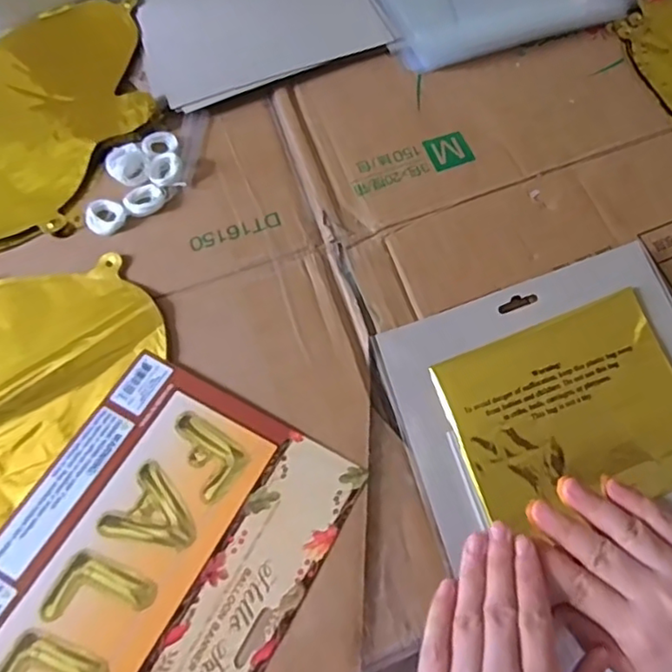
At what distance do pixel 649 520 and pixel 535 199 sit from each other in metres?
0.23

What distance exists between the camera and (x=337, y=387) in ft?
1.32

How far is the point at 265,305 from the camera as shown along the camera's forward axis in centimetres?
43.2

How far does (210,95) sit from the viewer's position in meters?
0.51

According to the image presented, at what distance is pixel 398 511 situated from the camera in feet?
1.23

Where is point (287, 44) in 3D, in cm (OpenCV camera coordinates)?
(-4.2, -26.0, 52.3)

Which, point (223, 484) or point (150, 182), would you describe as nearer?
point (223, 484)

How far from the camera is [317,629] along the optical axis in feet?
1.17

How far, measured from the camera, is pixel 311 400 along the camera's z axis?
1.316ft

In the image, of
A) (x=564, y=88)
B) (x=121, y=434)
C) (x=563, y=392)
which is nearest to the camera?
(x=563, y=392)

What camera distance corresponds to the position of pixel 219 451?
0.40 meters

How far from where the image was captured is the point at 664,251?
40.0 centimetres

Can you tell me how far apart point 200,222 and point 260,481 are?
0.630ft

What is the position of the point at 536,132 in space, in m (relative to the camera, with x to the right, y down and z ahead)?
(0.162, -0.165, 0.451)

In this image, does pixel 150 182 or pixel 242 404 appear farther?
pixel 150 182

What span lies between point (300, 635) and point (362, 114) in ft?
1.18

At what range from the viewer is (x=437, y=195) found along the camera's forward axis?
0.44m

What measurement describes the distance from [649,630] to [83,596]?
0.982 ft

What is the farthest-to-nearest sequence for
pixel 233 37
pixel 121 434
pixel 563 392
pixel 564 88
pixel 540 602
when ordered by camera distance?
pixel 233 37, pixel 564 88, pixel 121 434, pixel 563 392, pixel 540 602

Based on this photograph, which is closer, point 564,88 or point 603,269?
point 603,269

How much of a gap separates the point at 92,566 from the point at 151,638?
0.05 metres

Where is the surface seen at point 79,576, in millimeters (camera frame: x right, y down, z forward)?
(-130, 123, 387)

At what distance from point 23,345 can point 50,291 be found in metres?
0.04
